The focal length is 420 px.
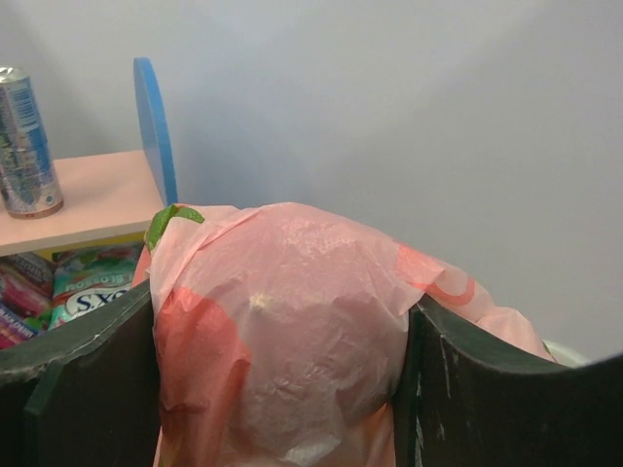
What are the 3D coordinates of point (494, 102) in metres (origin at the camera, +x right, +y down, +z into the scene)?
(0.227, -0.163, 0.526)

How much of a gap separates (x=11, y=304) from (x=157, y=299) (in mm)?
376

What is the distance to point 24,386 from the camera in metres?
0.063

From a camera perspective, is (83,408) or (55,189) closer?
(83,408)

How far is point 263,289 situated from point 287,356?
1.6 centimetres

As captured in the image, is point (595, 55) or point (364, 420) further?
point (595, 55)

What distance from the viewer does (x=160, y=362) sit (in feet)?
0.345

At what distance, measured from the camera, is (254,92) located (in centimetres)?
57.0

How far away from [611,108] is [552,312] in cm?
31.3

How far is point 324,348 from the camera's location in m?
0.095

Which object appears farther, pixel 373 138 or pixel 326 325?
pixel 373 138

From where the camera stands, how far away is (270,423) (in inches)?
3.77

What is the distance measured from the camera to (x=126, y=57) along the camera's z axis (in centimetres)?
57.5

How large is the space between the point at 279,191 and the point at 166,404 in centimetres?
54.3

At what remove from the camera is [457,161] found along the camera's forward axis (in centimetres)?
57.0

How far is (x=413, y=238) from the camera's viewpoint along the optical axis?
639mm

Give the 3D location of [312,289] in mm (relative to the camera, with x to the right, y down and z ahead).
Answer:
(0, 13, 98)
